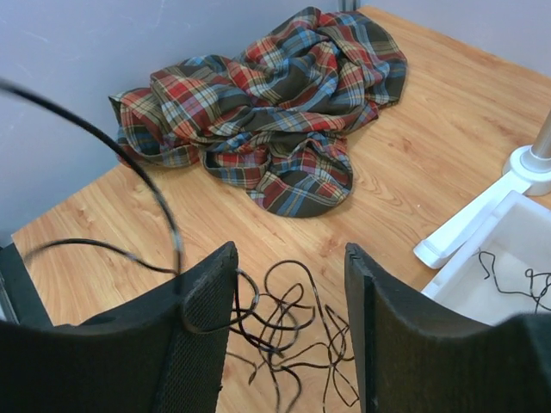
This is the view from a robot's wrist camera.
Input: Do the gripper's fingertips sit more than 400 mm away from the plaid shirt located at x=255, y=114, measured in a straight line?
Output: no
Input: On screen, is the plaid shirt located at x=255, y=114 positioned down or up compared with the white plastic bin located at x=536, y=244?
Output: up
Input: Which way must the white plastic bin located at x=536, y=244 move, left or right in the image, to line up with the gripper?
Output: left
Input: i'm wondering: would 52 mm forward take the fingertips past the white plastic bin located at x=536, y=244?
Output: no
